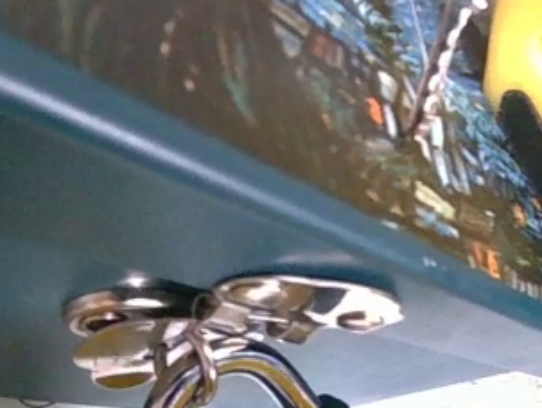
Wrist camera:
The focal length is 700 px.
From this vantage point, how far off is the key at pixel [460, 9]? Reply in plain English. 0.070 meters or so.
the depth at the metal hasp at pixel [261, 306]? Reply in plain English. Somewhere near 0.066 meters.
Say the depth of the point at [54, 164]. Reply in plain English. About 0.044 meters.
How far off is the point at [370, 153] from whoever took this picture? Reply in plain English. 0.062 meters from the camera.
